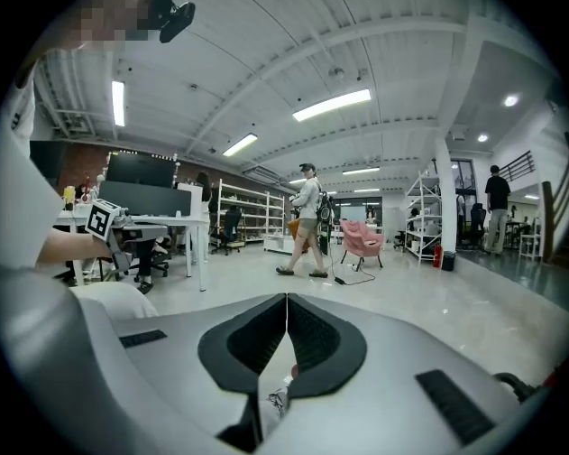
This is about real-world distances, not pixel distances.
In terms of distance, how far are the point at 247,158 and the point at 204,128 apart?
195.1 centimetres

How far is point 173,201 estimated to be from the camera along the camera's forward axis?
1033 mm

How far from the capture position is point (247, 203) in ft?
15.345

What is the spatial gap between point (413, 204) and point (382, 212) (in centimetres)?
199.1

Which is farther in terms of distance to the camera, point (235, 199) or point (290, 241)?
point (235, 199)

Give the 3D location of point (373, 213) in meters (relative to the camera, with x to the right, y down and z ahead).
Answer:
(3.268, -0.515, 4.449)

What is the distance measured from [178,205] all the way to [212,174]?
3839 millimetres

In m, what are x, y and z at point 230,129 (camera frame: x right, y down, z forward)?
(-1.283, -2.310, 2.699)

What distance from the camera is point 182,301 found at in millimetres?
990

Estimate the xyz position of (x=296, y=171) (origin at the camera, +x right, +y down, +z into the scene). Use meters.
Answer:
(0.469, -2.277, 5.252)

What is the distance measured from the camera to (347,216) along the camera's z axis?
200.53 inches

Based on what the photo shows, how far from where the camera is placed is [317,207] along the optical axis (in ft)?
5.660

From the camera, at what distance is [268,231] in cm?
550.8

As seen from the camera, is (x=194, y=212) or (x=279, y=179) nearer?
(x=194, y=212)

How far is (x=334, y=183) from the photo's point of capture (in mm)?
5548

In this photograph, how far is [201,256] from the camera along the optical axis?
1.279 metres

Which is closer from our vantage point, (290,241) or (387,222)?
(290,241)

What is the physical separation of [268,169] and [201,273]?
15.336 ft

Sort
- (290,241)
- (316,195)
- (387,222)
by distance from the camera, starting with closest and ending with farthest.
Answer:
(316,195)
(290,241)
(387,222)

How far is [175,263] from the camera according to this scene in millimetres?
2030

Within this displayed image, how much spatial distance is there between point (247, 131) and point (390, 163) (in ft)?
14.173

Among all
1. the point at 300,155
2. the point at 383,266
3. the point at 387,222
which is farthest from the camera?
the point at 387,222

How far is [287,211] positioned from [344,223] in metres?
3.445
